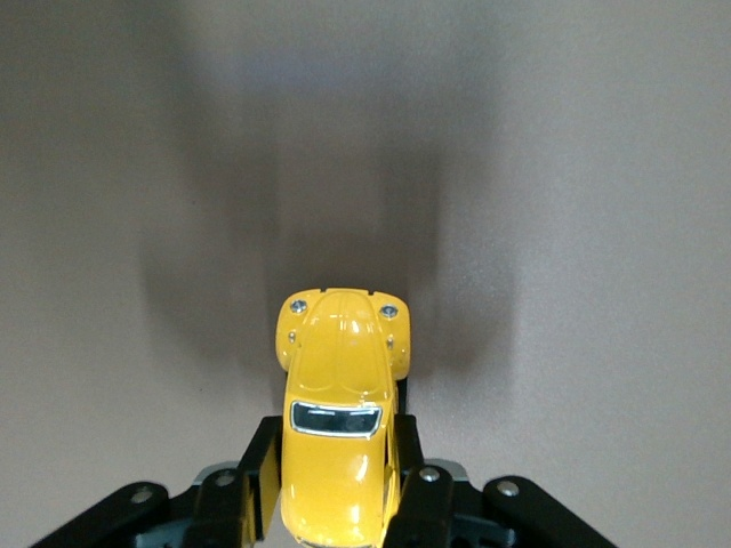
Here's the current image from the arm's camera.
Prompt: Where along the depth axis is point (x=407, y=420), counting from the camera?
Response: Approx. 15.3 centimetres

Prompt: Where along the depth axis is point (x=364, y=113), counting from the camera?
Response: Approx. 14.8 centimetres

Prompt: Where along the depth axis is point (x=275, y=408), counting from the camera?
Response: Approx. 17.2 centimetres

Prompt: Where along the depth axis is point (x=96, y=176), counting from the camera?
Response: Approx. 15.8 centimetres

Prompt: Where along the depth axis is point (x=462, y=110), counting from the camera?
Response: Approx. 14.6 centimetres

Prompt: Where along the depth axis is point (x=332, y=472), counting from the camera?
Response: Approx. 13.1 centimetres

